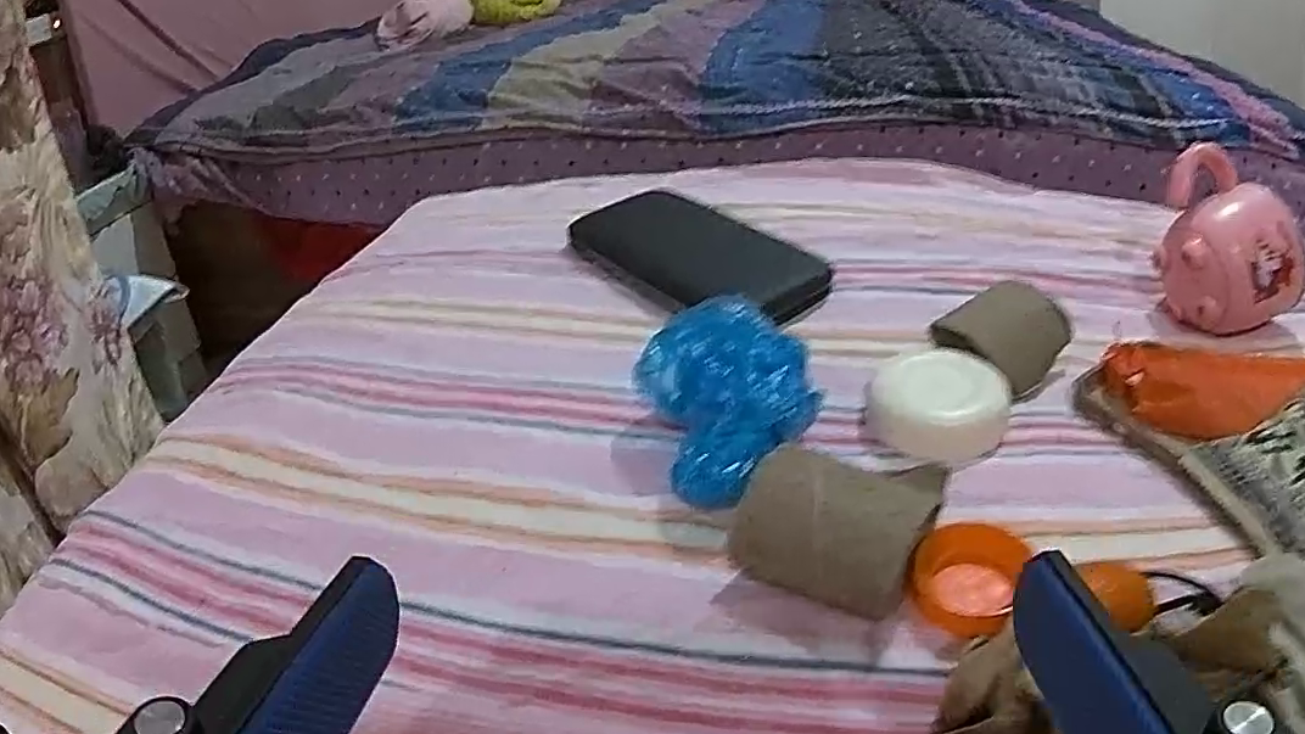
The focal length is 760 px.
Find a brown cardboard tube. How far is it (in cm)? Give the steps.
Pixel: (833, 532)
Edge pixels: (807, 596), (853, 466)
Span in pixels = √((853 - 807)² + (596 - 466)²) = 138 px
Physical span ≈ 4.1 cm
Depth = focal length × physical span / span in pixels = 760 × 4.1 / 138 = 22.6 cm
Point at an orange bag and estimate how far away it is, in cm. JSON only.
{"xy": [1198, 394], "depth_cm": 27.2}
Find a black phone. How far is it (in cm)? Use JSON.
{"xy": [684, 251], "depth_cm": 41.5}
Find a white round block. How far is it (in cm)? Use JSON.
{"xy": [934, 405], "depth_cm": 28.3}
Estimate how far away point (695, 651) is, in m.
0.21
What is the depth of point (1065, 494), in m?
0.25
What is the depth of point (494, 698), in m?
0.19
